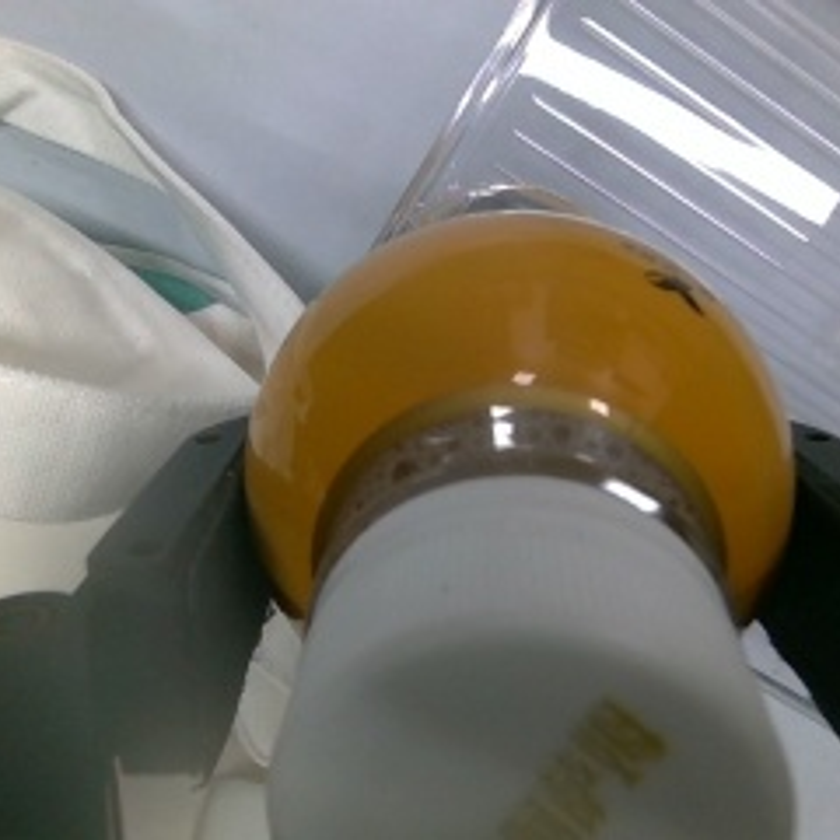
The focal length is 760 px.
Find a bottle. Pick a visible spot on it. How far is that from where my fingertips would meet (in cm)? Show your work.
Where the fingertips would meet: at (493, 463), depth ≈ 11.2 cm
Bottle: at (509, 369), depth ≈ 7.3 cm
Forward = object depth − fingertip depth = 7.3 − 11.2 = -3.9 cm
Right of the fingertips ≈ -0.2 cm
Down from the fingertips ≈ -1.1 cm
Total distance = √(forward² + right² + down²) = √((-3.9)² + (-0.2)² + (-1.1)²) = 4.1 cm
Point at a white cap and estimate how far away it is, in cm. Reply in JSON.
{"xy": [530, 705], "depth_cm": 5.3}
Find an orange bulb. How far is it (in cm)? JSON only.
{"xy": [519, 309], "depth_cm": 7.5}
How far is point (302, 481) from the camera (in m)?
0.080
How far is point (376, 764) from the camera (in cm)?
5.4
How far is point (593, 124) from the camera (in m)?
0.206
